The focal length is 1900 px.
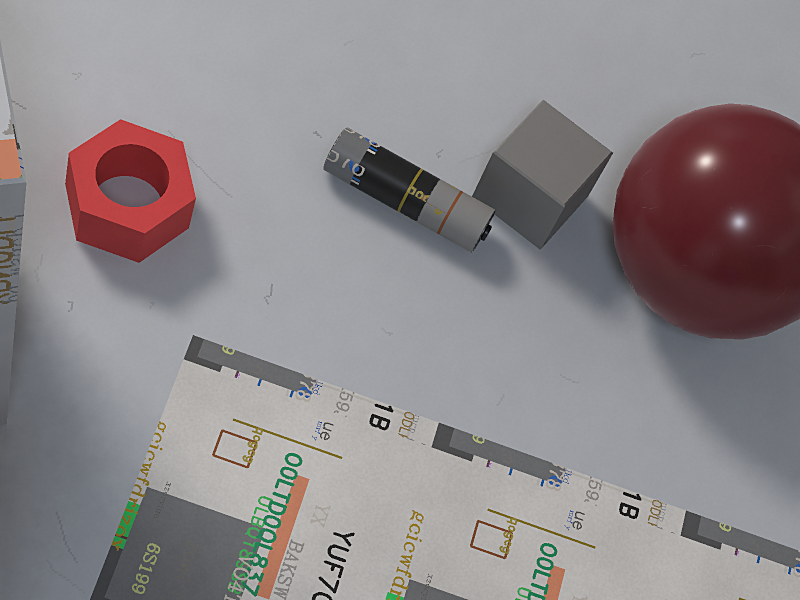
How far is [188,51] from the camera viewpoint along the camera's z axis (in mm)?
568

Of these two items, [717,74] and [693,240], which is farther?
[717,74]

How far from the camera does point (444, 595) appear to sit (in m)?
0.504

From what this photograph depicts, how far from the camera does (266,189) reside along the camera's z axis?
55.1 cm

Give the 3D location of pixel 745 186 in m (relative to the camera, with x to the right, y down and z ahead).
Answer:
(0.092, -0.030, 0.507)

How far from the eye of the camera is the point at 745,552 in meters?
0.529

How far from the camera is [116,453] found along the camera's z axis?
0.503m

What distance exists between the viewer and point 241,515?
502 millimetres

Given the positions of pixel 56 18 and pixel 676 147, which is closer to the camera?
pixel 676 147

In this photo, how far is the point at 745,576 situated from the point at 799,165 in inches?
4.49

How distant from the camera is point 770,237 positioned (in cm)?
50.7

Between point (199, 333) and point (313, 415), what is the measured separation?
1.54 inches

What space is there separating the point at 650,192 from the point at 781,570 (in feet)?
0.366

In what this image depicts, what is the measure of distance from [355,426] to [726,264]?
0.110 meters

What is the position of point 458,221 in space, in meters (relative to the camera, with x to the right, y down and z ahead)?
(0.017, -0.023, 0.545)

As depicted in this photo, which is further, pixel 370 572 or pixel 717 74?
pixel 717 74

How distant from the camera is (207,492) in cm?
50.3

